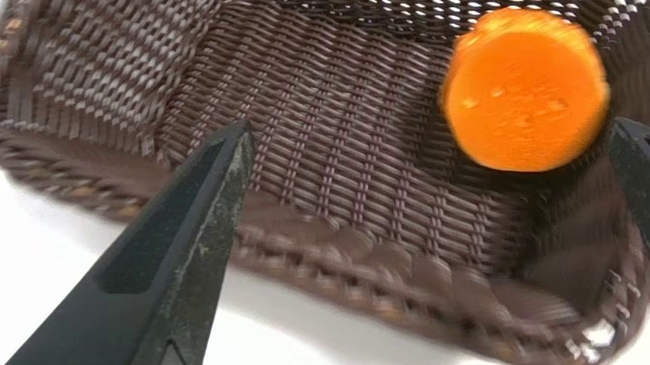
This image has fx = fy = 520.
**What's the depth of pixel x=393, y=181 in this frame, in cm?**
29.6 centimetres

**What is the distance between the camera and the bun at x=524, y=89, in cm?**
23.5 centimetres

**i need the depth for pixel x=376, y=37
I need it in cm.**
32.5 centimetres

